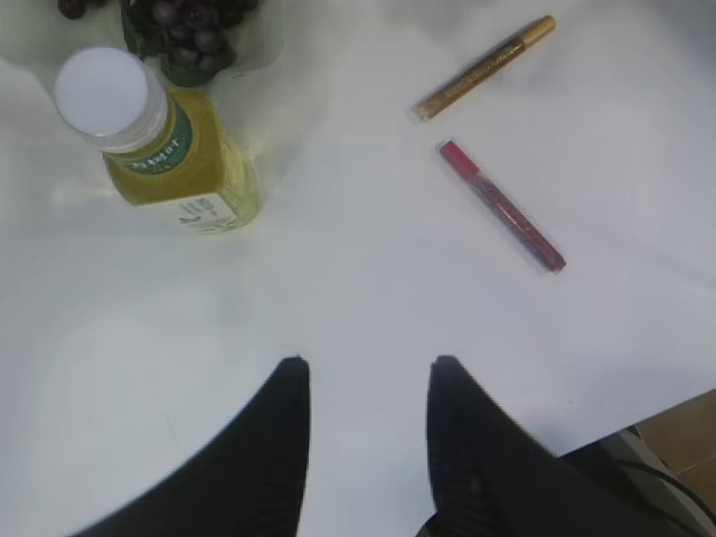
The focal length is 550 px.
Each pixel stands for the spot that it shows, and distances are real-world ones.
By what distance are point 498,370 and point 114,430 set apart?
11.32 inches

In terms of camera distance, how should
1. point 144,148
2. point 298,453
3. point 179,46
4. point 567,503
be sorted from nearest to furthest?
1. point 567,503
2. point 298,453
3. point 144,148
4. point 179,46

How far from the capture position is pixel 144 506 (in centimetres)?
6.7

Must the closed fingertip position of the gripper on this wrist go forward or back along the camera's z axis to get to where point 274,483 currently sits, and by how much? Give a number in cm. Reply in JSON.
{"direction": "back", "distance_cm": 3.9}

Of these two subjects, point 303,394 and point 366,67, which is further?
point 366,67

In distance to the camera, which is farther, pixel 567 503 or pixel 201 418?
pixel 201 418

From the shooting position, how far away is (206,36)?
0.396 m

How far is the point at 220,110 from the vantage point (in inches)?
17.04

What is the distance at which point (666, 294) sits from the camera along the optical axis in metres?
0.427

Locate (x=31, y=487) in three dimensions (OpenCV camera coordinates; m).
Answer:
(-0.236, 0.171, 0.401)

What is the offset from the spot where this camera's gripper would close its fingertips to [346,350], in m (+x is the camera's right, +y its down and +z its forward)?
(-0.012, 0.044, 0.296)

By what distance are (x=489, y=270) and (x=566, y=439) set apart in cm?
13.8

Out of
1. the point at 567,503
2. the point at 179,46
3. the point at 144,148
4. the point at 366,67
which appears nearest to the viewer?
the point at 567,503

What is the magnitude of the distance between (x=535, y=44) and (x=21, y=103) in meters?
0.405

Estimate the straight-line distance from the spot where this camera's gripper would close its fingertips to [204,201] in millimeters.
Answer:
219

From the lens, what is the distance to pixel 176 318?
0.416m

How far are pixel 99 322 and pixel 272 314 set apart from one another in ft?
0.421

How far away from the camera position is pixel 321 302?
0.420 metres

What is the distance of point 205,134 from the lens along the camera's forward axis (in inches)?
11.33

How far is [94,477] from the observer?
40.3 centimetres

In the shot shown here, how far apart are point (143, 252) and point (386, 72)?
23.5 cm

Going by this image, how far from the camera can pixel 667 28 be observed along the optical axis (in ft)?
1.473

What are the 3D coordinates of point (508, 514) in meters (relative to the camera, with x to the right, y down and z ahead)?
(0.018, 0.031, 0.066)

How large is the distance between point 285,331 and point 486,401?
330 mm

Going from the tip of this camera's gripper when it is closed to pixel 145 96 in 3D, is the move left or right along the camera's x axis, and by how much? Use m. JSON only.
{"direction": "left", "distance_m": 0.088}

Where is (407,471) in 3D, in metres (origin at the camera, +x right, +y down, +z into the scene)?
(0.036, 0.164, 0.410)

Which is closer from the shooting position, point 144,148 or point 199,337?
point 144,148
